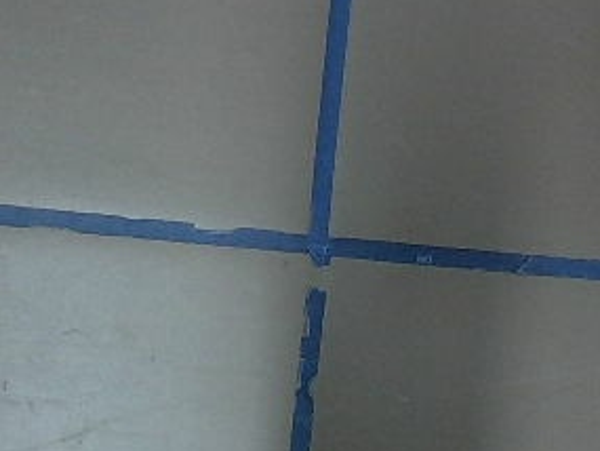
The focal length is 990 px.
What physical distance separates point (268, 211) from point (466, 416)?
0.14 m

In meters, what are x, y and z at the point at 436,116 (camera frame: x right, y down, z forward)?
(0.065, -0.052, 0.479)

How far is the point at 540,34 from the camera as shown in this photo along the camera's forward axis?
18.80 inches

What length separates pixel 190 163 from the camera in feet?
1.56

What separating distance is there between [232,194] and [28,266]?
0.345 ft

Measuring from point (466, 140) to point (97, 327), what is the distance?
0.658 ft

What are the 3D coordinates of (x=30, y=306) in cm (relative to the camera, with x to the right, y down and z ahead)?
(-13.1, 4.0, 47.7)

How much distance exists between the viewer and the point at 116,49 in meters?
0.47

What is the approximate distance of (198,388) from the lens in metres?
0.48

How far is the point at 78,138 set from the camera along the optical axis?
0.47 m

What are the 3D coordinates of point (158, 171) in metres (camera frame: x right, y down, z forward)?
(-0.068, -0.026, 0.476)

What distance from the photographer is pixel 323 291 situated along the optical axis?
0.48m

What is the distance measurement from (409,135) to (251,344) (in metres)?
0.13

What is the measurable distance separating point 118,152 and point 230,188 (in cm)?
5.6

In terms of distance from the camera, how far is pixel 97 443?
483 millimetres

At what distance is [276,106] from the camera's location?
47.5cm

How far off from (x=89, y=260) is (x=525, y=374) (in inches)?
8.74

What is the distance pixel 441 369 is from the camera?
1.597ft
